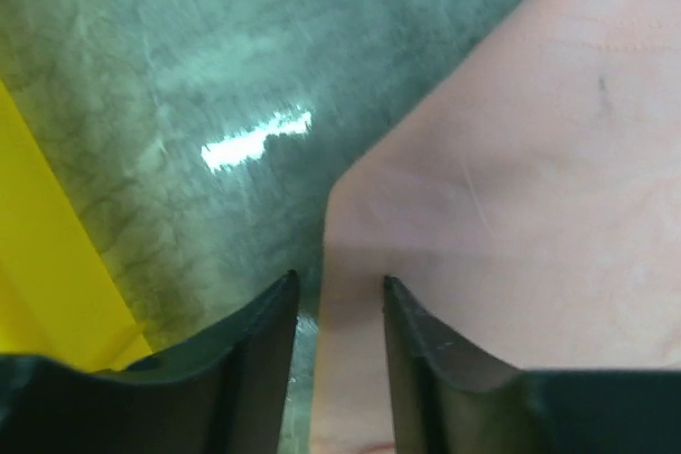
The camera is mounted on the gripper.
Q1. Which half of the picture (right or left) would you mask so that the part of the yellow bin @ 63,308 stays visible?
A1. Right

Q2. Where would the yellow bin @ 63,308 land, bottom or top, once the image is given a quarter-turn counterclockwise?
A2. Bottom

